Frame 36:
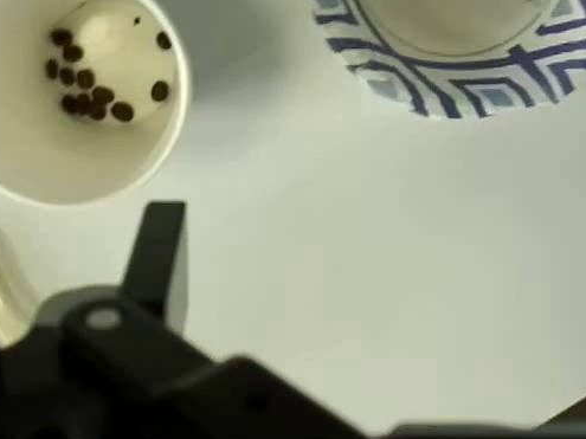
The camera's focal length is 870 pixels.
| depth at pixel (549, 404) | 45.2 centimeters |
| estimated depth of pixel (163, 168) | 41.6 centimeters |
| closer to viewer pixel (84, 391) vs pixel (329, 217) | pixel (84, 391) |
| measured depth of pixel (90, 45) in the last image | 39.0 centimeters |
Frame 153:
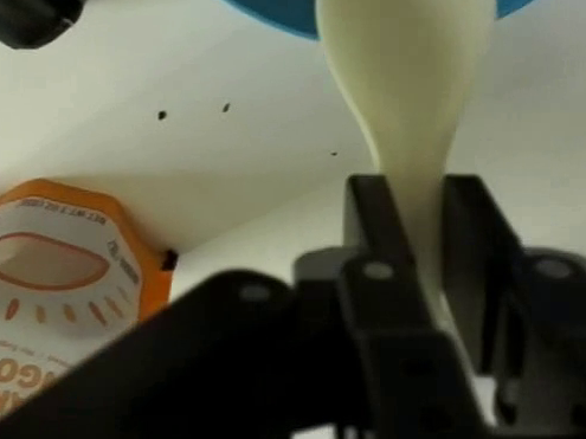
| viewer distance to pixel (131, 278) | 41.7 centimeters |
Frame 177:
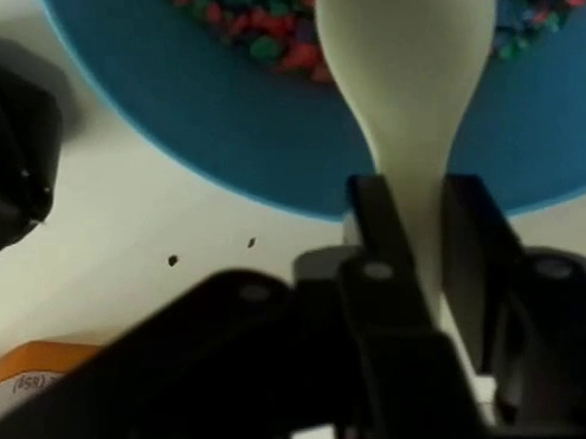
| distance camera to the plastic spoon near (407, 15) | 16.5 centimeters |
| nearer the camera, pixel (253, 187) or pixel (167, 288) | pixel (253, 187) |
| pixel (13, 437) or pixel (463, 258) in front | pixel (13, 437) |
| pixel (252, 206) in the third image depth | 31.2 centimeters |
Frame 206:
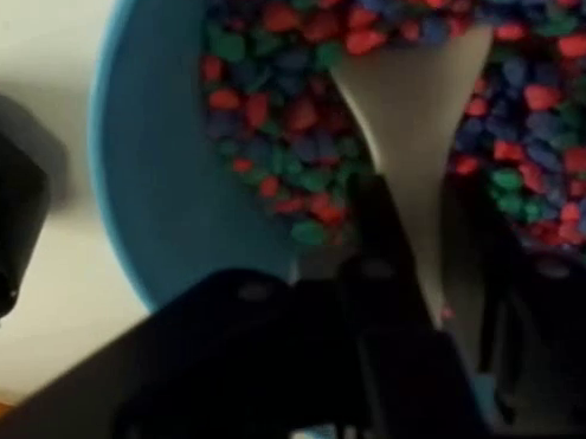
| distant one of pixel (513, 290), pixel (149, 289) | pixel (149, 289) |
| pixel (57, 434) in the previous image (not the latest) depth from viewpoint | 9.4 centimeters |
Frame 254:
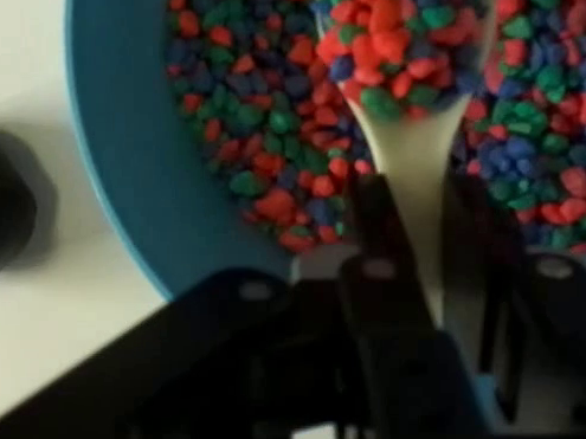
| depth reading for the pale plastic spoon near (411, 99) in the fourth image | 16.7 centimeters |
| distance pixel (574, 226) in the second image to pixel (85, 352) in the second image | 23.8 centimeters |
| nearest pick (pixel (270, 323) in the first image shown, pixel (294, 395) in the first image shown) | pixel (294, 395) in the first image shown |
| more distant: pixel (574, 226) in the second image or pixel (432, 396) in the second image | pixel (574, 226) in the second image |
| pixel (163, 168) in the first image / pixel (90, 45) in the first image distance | 6.8 centimeters |
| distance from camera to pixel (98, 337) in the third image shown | 36.2 centimeters |
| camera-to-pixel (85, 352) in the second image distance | 36.6 centimeters |
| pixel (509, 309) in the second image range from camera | 13.0 centimeters |
